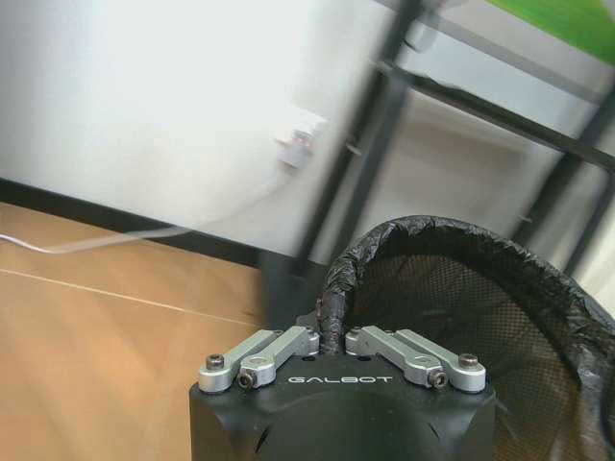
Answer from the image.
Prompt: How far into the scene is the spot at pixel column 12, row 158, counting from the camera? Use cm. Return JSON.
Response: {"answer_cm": 85.1}

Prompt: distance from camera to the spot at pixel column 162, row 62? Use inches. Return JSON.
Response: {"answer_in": 31.1}

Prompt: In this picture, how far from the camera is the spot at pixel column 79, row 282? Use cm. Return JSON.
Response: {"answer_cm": 76.5}

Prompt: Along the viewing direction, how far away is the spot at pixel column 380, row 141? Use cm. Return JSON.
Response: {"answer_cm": 63.3}

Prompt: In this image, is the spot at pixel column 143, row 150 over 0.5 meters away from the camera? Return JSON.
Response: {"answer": true}

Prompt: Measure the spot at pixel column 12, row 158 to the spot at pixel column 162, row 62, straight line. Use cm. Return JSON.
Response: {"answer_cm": 42.0}

